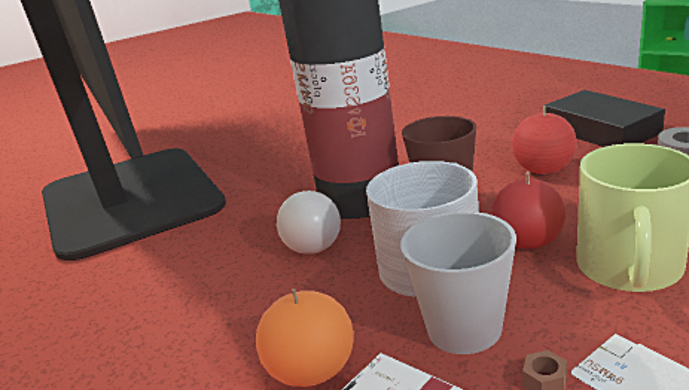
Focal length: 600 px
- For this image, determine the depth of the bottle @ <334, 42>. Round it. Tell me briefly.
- The estimated depth of the bottle @ <334, 42> from the camera is 21 in.
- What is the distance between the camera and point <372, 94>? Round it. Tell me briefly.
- The range from the camera to point <372, 94> is 22 in.
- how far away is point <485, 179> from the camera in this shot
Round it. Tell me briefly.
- From the viewpoint of this photo, point <485, 179> is 25 in away.
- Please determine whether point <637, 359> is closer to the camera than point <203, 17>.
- Yes.
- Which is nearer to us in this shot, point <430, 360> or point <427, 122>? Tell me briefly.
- Of point <427, 122> and point <430, 360>, the one nearer the lens is point <430, 360>.
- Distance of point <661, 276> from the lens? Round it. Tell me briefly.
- The depth of point <661, 276> is 17 in.
